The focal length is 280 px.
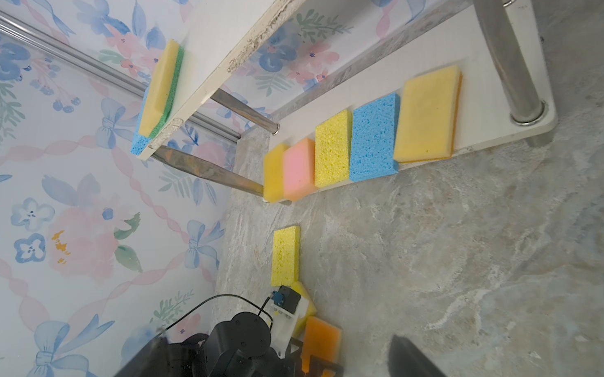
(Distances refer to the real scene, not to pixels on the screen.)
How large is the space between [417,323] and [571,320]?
15.7cm

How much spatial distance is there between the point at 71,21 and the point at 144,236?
532mm

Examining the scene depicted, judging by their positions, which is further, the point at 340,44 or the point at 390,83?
the point at 340,44

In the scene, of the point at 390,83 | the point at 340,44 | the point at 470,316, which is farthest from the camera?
the point at 340,44

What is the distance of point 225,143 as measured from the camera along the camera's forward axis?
1.009m

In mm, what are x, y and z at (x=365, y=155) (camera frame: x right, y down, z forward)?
(97, -48, 447)

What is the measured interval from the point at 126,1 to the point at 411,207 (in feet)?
2.311

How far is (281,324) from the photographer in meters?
0.425

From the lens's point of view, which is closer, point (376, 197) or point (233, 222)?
point (376, 197)

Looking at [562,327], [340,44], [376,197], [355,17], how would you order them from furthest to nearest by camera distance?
[340,44], [355,17], [376,197], [562,327]

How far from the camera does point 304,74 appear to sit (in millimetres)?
738

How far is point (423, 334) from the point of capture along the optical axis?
390 mm

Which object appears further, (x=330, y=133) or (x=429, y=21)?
(x=429, y=21)

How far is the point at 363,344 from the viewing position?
44.4cm

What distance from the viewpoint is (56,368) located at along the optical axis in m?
0.564

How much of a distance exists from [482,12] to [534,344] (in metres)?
0.318

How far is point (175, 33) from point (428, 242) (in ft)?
2.261

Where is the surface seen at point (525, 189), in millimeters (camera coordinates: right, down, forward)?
(271, 2, 361)

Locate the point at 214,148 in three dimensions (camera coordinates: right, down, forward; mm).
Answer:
(-319, -133, 975)

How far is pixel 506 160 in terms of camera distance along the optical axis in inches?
15.13

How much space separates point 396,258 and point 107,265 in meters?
0.693

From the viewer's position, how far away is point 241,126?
0.975 metres

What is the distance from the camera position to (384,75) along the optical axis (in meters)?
0.486
